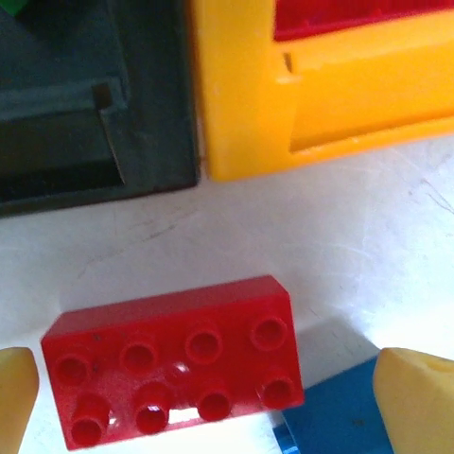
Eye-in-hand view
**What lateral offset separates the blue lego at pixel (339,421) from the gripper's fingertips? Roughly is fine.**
Best guess: 4 centimeters to the right.

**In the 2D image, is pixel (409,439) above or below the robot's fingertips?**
In the 2D image, pixel (409,439) is below the robot's fingertips.

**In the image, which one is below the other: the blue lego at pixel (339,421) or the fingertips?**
The blue lego at pixel (339,421) appears below the fingertips in the image.

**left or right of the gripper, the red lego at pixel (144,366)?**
Left, judging by the image.

